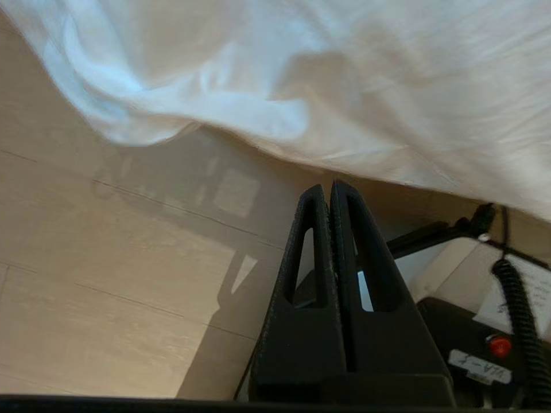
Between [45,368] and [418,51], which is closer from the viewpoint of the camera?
[418,51]

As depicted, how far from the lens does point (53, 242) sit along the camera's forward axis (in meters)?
0.770

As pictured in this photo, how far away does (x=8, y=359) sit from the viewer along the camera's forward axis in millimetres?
821

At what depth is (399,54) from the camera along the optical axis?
0.172 metres

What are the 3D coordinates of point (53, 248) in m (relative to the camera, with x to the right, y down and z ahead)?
(-0.445, 0.085, 0.773)

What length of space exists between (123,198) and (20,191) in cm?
20.2

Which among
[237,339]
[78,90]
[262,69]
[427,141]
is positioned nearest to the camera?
[427,141]

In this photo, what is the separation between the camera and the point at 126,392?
0.810m

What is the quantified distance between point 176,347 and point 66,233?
12.64 inches

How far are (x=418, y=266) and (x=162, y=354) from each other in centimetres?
58.4

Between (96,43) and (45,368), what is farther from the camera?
(45,368)

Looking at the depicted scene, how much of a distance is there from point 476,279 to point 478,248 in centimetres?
4.1

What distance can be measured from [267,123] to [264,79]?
30 mm

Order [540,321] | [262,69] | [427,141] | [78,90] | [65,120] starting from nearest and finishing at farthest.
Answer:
[427,141], [262,69], [78,90], [540,321], [65,120]

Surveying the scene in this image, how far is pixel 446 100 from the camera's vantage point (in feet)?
0.611

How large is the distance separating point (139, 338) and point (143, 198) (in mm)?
298

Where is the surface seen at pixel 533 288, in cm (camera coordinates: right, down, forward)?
(33.5, 10.7, 46.6)

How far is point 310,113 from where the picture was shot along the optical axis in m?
0.265

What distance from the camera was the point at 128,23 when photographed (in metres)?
0.219

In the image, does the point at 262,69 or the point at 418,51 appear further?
the point at 262,69

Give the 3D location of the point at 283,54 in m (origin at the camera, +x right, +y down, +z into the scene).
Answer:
(0.005, -0.088, 0.218)

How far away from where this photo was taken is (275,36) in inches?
8.16

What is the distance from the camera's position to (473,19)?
0.149 meters
